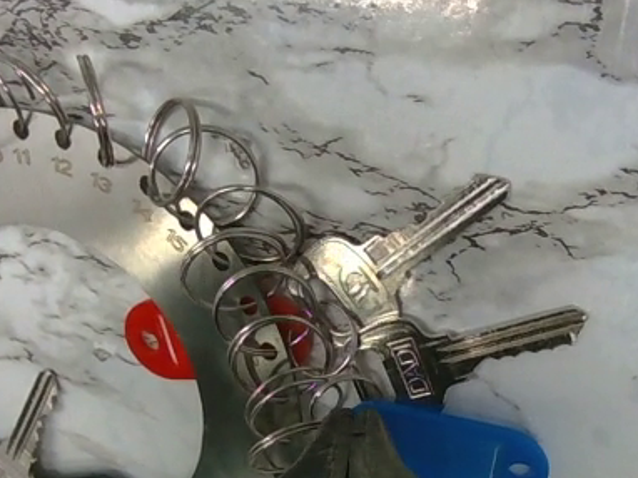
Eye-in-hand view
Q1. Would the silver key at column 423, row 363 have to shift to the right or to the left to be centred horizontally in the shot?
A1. Left.

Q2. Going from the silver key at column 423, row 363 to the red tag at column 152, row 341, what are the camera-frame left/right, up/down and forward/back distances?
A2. 67 millimeters left / 5 millimeters up / 17 millimeters forward.

